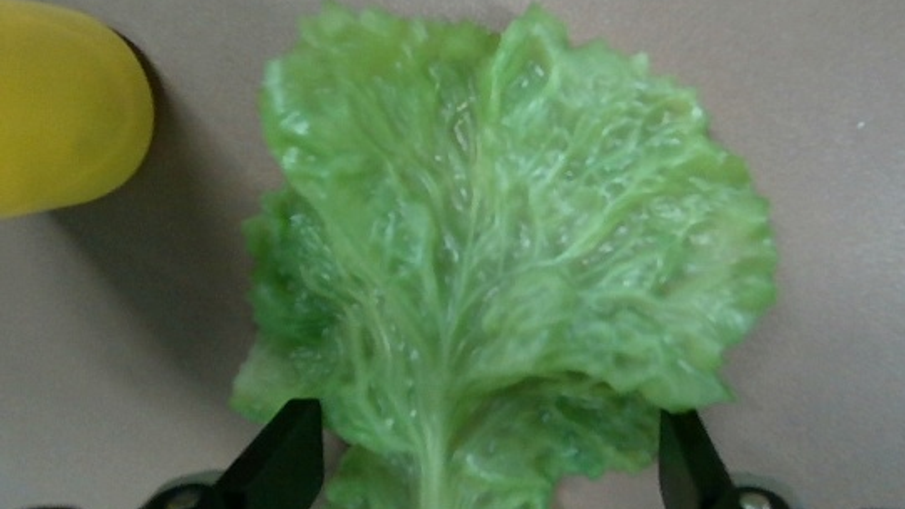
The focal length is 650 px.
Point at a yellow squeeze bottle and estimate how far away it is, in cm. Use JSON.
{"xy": [76, 97], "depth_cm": 13.2}
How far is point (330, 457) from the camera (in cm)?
15.8
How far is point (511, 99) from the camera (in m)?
0.134
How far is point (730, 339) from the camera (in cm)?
13.2
